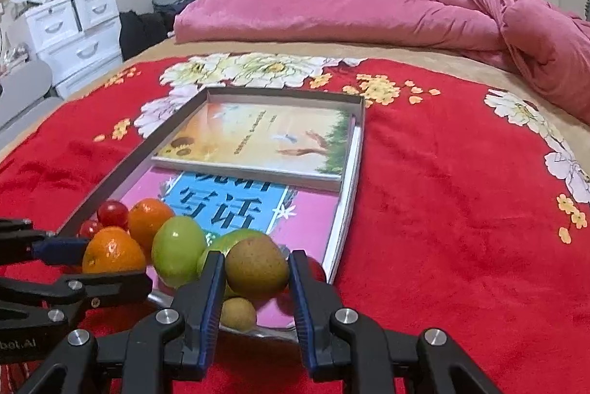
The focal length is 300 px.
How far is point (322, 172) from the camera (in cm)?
26.3
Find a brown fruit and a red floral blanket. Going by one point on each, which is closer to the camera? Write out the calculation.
Brown fruit: at (257, 268), depth: about 10.8 cm
Red floral blanket: at (483, 233), depth: about 19.1 cm
Comparison: 10.8 < 19.1
Closer to the camera: brown fruit
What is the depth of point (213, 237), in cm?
23.7
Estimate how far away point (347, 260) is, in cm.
20.4
